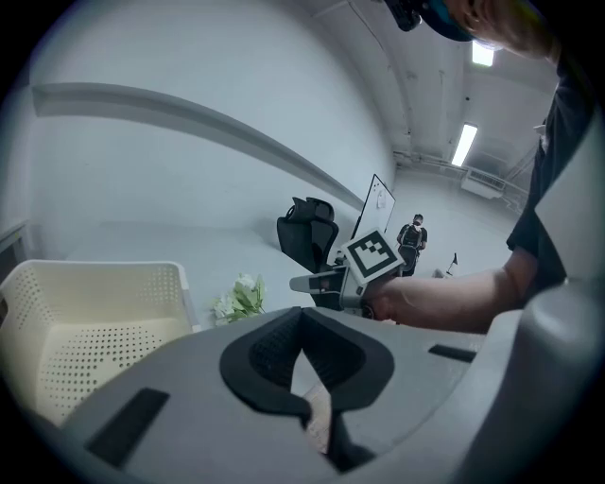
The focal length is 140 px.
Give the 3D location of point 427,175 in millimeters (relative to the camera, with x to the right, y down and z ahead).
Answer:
(3462, -1781, 3020)

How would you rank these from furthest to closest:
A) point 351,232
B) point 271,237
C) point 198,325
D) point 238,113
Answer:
point 351,232
point 271,237
point 238,113
point 198,325

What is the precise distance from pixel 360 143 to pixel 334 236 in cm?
167.7

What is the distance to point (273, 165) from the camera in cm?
118.6

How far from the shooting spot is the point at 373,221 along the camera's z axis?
206.7 centimetres

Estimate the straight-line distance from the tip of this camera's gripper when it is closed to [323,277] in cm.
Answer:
11.6

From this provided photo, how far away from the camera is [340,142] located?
152.0cm

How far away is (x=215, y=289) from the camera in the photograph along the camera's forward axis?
1.246 feet

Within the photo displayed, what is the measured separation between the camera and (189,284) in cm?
35.4

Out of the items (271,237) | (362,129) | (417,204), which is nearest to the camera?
(271,237)

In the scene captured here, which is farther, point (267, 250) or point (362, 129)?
point (362, 129)

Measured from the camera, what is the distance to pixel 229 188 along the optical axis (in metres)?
0.985

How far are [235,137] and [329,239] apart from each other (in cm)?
110.2

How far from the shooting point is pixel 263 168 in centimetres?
112.5

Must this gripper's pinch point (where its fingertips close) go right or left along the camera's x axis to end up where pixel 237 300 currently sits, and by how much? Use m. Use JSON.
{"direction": "left", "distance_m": 0.170}

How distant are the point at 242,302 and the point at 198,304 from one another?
123 mm

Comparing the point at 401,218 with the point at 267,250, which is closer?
the point at 267,250

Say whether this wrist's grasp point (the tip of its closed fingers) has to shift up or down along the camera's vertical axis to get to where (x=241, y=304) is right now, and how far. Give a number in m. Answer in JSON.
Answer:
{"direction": "down", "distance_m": 0.108}

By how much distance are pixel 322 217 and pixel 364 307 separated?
1.059 m

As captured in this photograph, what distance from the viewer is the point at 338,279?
0.695 ft

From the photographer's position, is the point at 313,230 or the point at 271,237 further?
the point at 271,237

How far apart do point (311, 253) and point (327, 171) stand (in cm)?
97.0

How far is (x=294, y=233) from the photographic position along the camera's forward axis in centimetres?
100.9

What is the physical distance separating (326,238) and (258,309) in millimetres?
964

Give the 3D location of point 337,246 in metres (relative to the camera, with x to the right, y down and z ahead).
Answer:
(0.651, 0.130, 2.618)

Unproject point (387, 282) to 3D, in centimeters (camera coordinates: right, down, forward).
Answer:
(11.5, 5.9, 17.4)

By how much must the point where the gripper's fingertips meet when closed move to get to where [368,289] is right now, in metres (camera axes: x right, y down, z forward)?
(0.080, 0.015, 0.067)
